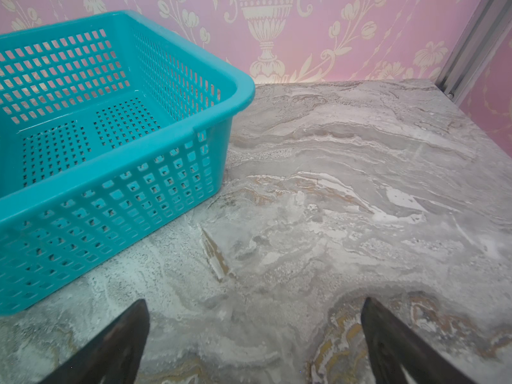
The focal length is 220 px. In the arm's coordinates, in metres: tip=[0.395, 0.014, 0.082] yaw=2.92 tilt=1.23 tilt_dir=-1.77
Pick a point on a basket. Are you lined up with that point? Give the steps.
Basket: at (90, 109)
Spot straight below the gripper: (256, 343)
Gap right in the image ≈ -0.267 m
Gap up in the image ≈ 0.302 m
Image right, in the arm's axes = (cos(yaw), sin(yaw)) = (cos(2.92), sin(2.92)) = (-0.976, 0.220)
Image up, in the arm's axes = (-sin(yaw), cos(yaw)) = (-0.220, -0.976)
Move = gap right × image right + gap up × image up = -0.267 × (-0.976, 0.220) + 0.302 × (-0.220, -0.976) = (0.194, -0.353) m
Target = tip + move = (0.395, 0.014) + (0.194, -0.353) = (0.589, -0.339) m
Length of the move = √(0.194² + (-0.353)²) = 0.403 m
Lined up (within 0.02 m)? 0.403 ≥ 0.02, so no
